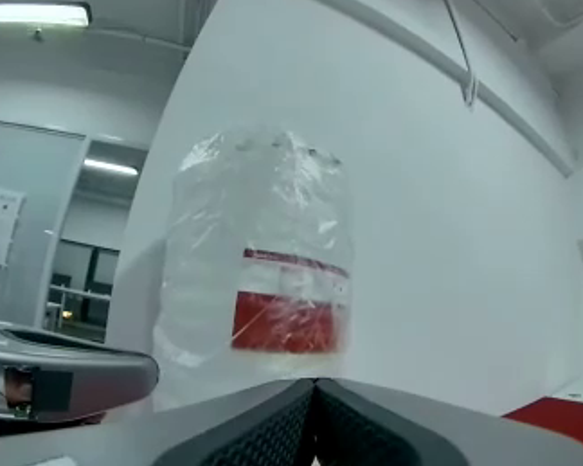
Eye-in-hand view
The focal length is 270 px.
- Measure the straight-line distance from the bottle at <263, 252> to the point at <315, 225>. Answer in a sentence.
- Between the bottle at <263, 252> and the point at <315, 225>, the distance is 2.4 in.
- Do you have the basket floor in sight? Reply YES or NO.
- NO
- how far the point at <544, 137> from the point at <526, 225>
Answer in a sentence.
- A string stretched from the point at <544, 137> to the point at <526, 225> would measure 25.9 in.
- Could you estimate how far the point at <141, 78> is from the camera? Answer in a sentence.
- Relative to the camera, the point at <141, 78> sits at a depth of 91.3 in.
